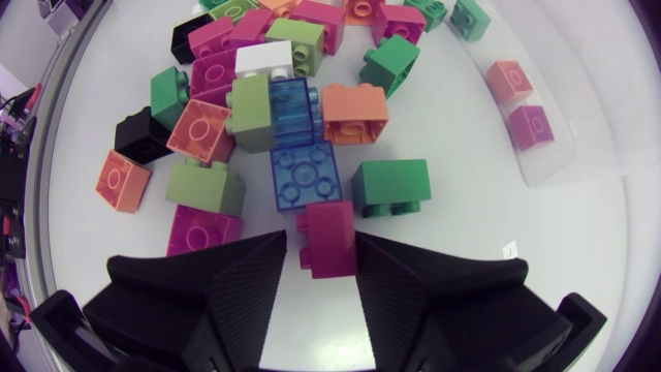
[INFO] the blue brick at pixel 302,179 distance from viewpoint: 4 inches
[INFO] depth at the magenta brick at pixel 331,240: 4 inches
